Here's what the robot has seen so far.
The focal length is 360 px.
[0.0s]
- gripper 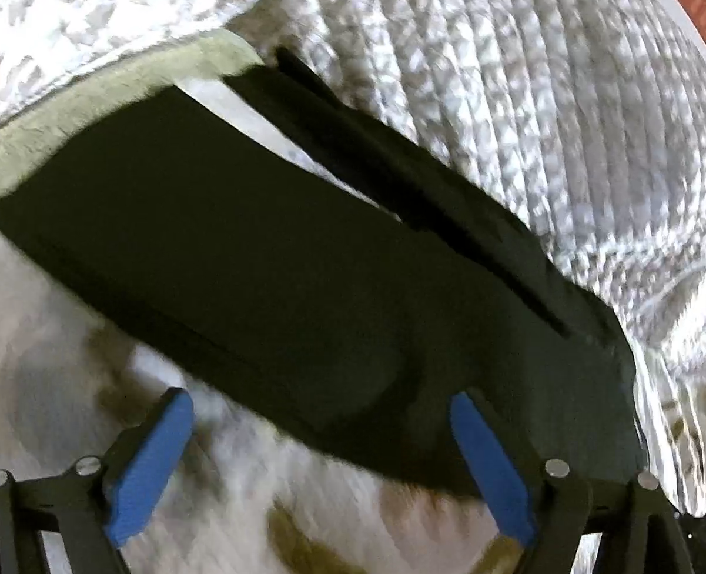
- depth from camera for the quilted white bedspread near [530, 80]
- 35.0 centimetres
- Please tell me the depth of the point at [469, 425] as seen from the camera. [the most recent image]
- 10.0 centimetres
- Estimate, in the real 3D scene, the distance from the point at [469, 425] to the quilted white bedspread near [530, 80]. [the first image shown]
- 42.5 centimetres
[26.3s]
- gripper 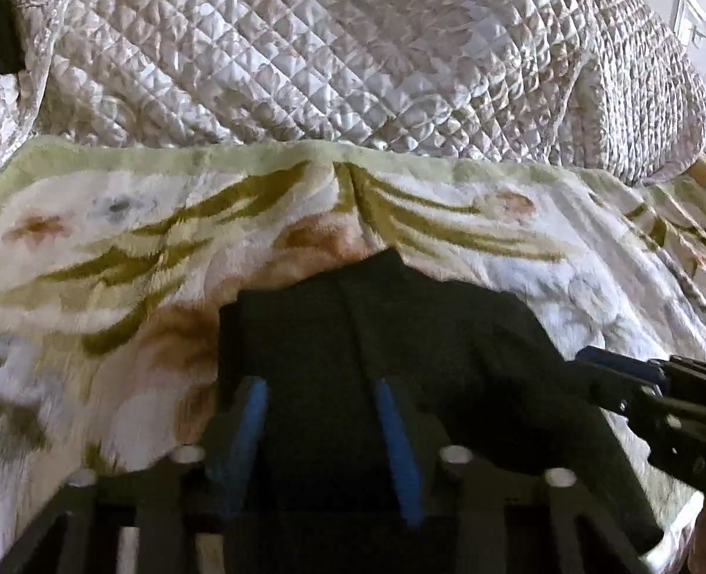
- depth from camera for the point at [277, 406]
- 13.7 centimetres
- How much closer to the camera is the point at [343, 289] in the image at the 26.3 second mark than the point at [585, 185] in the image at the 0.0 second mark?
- 20.7 centimetres
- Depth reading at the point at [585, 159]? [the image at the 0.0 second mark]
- 39.0 centimetres
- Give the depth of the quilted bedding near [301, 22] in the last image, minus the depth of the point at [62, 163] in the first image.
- 23.6 centimetres
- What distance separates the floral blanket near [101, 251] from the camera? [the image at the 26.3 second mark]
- 22.0 centimetres
